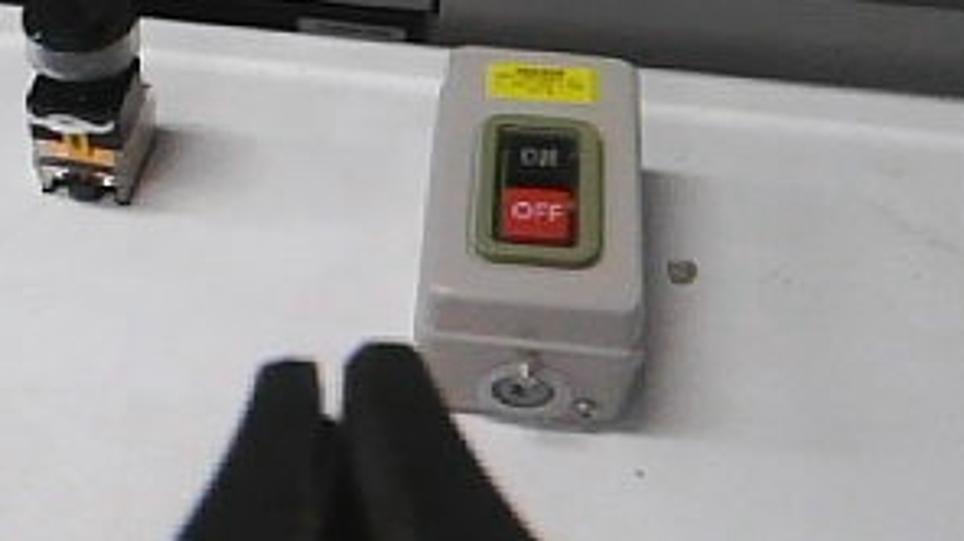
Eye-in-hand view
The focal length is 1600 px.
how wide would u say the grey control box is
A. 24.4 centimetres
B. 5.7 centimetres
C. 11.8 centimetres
B
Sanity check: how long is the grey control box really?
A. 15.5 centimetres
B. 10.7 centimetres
B
